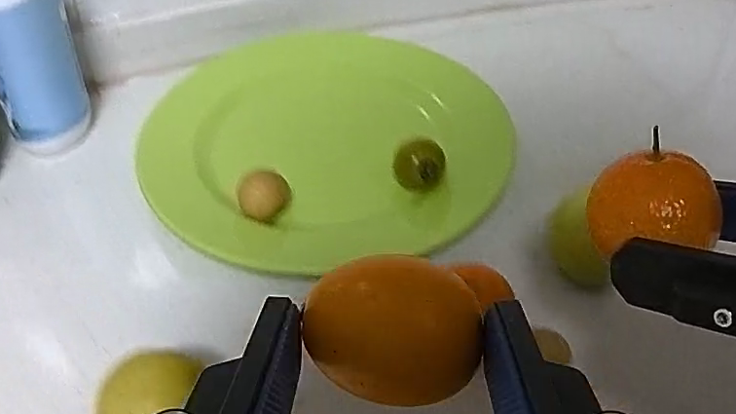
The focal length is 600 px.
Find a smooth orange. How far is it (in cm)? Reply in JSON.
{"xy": [394, 329], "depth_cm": 11.0}
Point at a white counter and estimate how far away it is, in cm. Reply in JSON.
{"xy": [691, 77], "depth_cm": 44.7}
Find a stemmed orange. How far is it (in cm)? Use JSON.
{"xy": [653, 204], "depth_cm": 14.9}
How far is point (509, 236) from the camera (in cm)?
30.9
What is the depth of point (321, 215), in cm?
31.1
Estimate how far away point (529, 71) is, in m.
0.44
